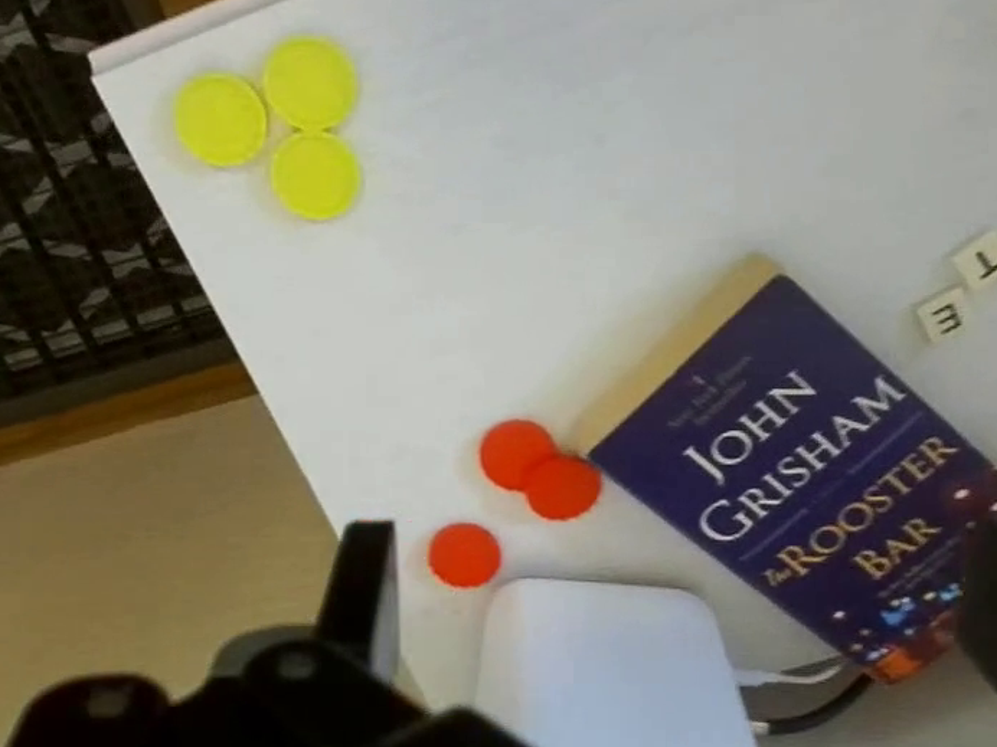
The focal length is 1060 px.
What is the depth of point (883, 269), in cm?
40.7
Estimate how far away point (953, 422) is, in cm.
44.2
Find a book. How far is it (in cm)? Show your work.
Location: (784, 464)
Edges: (742, 577), (914, 391)
Size in the image = sqrt((914 - 742)^2 + (577 - 391)^2) = 253 px
Physical size: about 10.2 cm
Depth = focal length * physical size / size in the image = 1060 * 10.2 / 253 = 42.7 cm
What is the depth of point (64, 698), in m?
0.11
